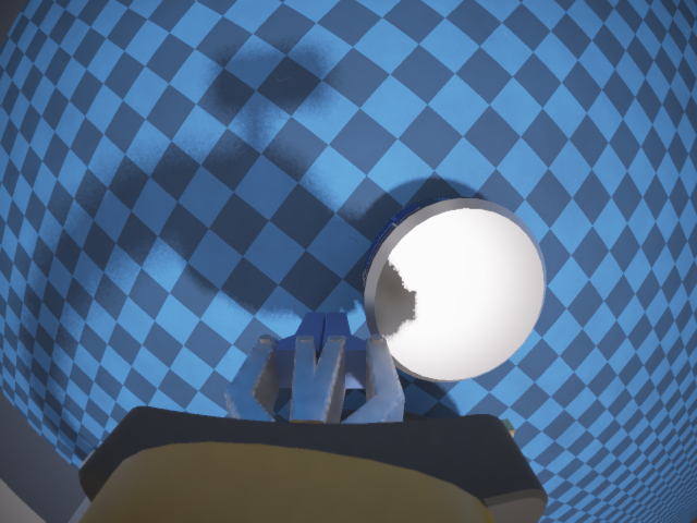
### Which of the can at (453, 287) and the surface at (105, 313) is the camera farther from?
I think the surface at (105, 313).

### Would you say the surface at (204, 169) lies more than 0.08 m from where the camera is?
Yes.

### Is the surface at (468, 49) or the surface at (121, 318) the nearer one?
It's the surface at (468, 49).

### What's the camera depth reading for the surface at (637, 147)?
The camera is 0.143 m from the surface at (637, 147).

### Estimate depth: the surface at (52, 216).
0.157 m.

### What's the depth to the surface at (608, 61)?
0.131 m, roughly.

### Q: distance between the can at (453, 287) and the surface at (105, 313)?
Best guess: 0.208 m.

